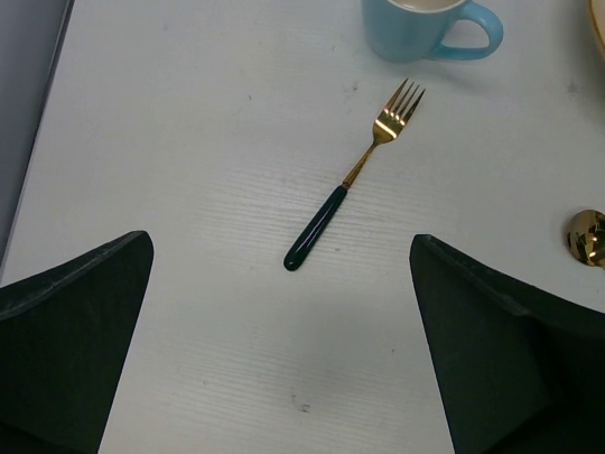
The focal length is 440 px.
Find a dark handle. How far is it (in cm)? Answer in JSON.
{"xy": [315, 229], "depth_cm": 36.6}
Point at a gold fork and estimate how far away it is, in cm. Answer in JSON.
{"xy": [397, 112], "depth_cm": 38.2}
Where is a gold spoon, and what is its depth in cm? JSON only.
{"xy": [590, 232], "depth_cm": 34.2}
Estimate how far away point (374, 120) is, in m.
0.385
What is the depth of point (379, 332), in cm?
35.5
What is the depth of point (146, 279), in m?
0.145
